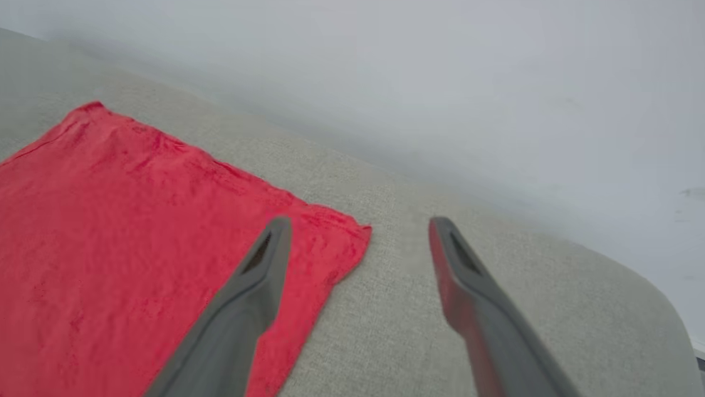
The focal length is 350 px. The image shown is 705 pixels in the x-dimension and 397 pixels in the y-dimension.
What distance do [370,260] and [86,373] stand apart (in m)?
0.222

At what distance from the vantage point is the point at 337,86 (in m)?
0.519

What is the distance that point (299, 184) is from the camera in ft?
1.177

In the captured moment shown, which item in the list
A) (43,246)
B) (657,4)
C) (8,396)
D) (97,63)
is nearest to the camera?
(8,396)

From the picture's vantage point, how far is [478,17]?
1.264ft

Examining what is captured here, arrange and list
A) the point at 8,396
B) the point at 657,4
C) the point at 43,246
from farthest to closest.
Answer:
1. the point at 657,4
2. the point at 43,246
3. the point at 8,396

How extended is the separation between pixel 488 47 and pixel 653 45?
0.160m

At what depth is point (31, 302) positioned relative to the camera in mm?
247

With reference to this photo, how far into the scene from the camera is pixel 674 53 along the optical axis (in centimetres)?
33.6

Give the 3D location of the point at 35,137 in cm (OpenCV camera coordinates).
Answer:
(-32.4, -6.3, 34.6)

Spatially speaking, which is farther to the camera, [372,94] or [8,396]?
[372,94]

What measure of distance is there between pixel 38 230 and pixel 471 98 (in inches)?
18.73

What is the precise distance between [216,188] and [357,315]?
0.589ft

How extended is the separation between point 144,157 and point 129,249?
11.0 cm

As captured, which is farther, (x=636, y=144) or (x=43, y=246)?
(x=636, y=144)

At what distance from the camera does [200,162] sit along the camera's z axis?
1.158 feet

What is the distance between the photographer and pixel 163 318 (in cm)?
25.3

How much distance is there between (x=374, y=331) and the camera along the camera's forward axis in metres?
0.271

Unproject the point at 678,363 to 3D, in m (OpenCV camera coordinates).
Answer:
(0.308, 0.156, 0.309)

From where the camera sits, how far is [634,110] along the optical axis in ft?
1.265

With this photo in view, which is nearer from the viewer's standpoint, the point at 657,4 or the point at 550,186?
the point at 657,4

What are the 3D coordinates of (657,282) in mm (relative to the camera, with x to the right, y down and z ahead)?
(490, 135, 537)

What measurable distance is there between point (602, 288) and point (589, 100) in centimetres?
21.2
